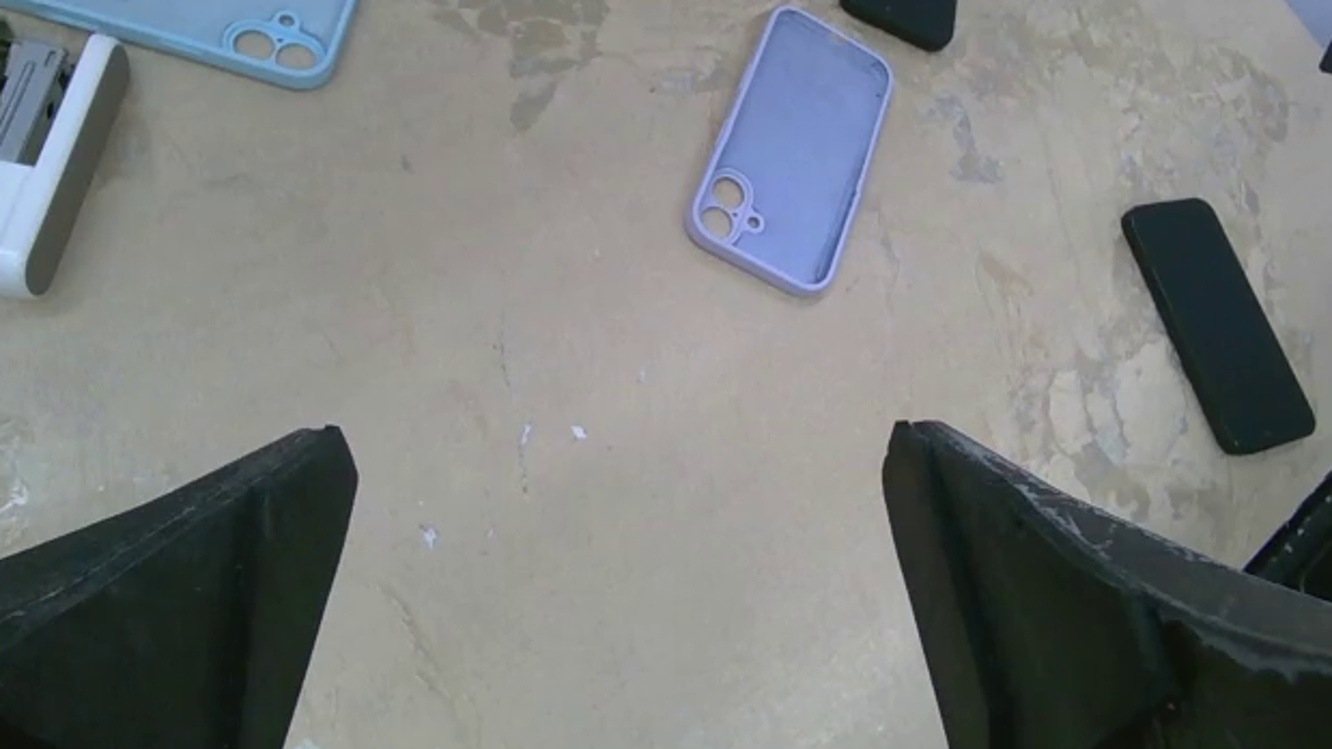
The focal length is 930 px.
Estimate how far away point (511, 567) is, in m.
0.351
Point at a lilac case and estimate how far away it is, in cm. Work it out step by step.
Pixel: (773, 205)
Endpoints: (726, 122), (863, 179)
Span in pixels = √((863 − 726)² + (179 − 122)²) = 148 px
Real span ≈ 7.6 cm
Distance = focal length × real span ÷ span in pixels = 930 × 7.6 ÷ 148 = 47.8 cm
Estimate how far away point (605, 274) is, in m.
0.408
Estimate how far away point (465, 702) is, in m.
0.329
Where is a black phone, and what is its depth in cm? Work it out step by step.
Pixel: (1242, 377)
Endpoints: (1159, 203), (1273, 444)
Span in pixels = √((1273 − 1159)² + (444 − 203)²) = 267 px
Real span ≈ 14.5 cm
Distance = focal length × real span ÷ span in pixels = 930 × 14.5 ÷ 267 = 50.5 cm
